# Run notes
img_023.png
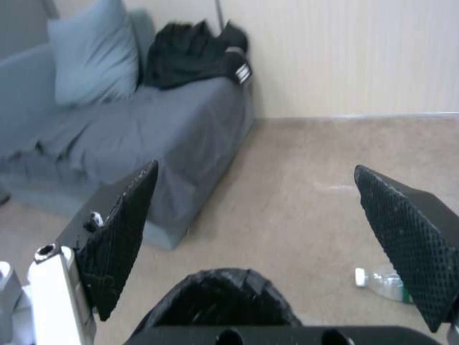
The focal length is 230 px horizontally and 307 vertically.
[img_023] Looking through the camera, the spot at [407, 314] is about 0.487 metres away.
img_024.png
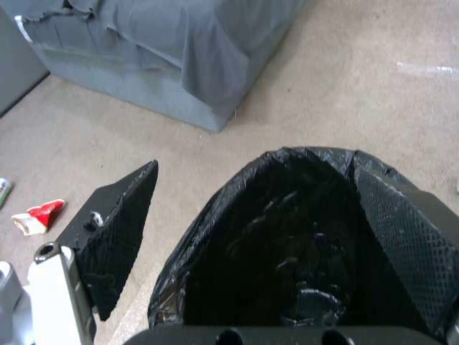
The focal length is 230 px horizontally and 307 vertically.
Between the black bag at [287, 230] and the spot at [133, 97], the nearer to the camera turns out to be the black bag at [287, 230].
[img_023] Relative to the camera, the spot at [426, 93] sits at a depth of 0.902 metres.
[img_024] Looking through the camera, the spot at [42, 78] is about 1.425 metres away.
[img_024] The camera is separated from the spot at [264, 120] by 0.685 metres.
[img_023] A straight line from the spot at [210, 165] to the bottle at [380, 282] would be 0.569 metres long.
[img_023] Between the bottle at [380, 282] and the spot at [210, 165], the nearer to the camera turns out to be the bottle at [380, 282].
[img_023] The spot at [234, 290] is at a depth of 0.349 metres.
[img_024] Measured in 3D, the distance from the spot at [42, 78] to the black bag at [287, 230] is 1.731 metres.
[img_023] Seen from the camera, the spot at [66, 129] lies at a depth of 1.020 metres.
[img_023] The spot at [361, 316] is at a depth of 0.505 metres.
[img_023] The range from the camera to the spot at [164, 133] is 0.723 metres.
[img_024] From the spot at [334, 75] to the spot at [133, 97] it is 0.722 metres.
